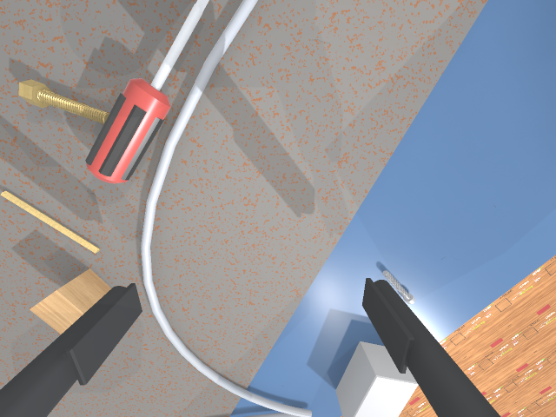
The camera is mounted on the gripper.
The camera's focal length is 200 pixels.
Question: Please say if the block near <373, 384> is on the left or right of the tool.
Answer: right

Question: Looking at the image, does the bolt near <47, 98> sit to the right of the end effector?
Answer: No

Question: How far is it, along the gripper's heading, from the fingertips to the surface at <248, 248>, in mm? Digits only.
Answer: 30

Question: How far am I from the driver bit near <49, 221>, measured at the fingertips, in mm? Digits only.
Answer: 121

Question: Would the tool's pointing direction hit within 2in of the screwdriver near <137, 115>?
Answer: No

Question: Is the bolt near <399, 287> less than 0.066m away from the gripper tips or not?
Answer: No

